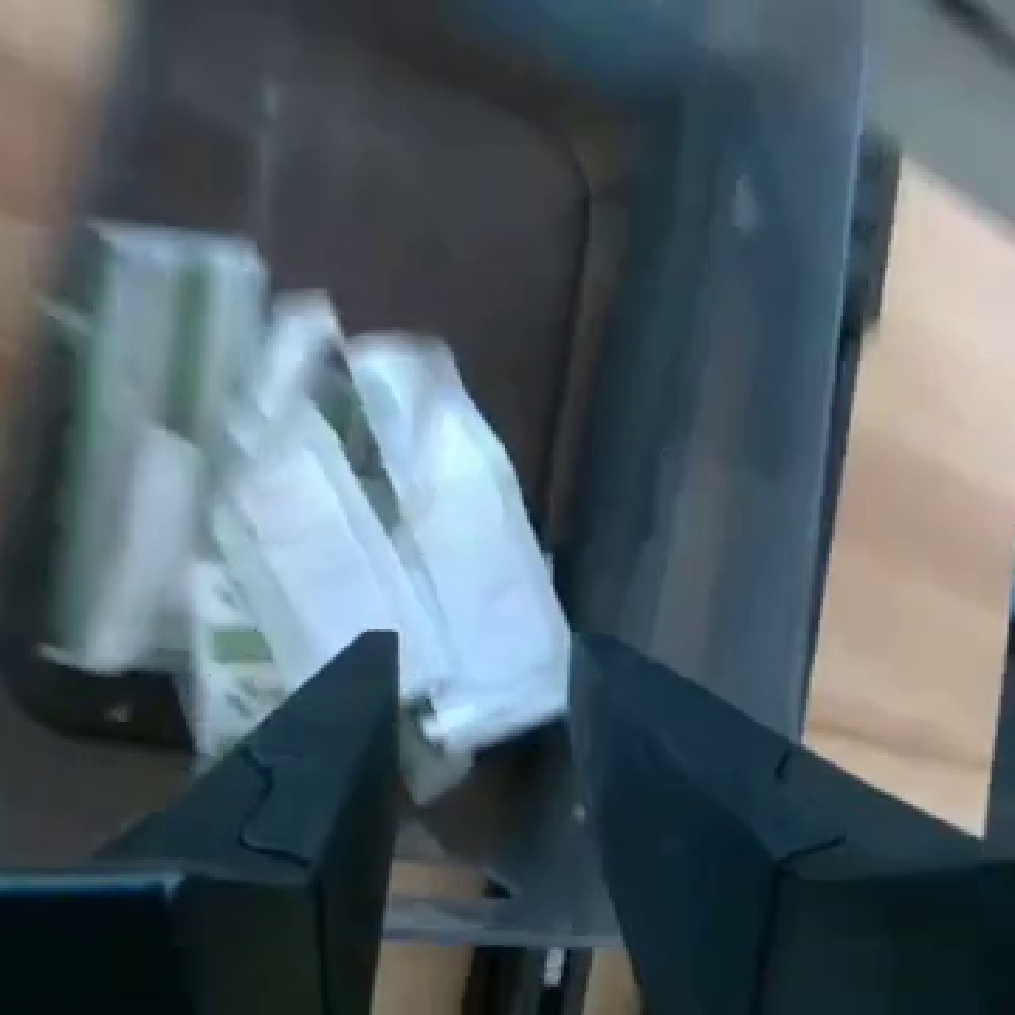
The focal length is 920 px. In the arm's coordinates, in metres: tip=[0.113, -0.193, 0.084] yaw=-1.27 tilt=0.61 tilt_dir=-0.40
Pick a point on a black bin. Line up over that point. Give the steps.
Black bin: pixel (731, 311)
Spot straight below the gripper: (324, 640)
Error right in the image ≈ 0.103 m
Error up in the image ≈ 0.077 m
Image right, in the arm's axes = (cos(yaw), sin(yaw)) = (cos(-1.27), sin(-1.27)) = (0.296, -0.955)
Image up, in the arm's axes = (-sin(yaw), cos(yaw)) = (0.955, 0.296)
Move = error right × image right + error up × image up = 0.103 × (0.296, -0.955) + 0.077 × (0.955, 0.296) = (0.104, -0.076) m
Target = tip + move = (0.113, -0.193) + (0.104, -0.076) = (0.217, -0.269) m
Length of the move = √(0.104² + (-0.076)²) = 0.129 m
Lined up before moving (within 0.02 m)? 0.129 ≥ 0.02, so no
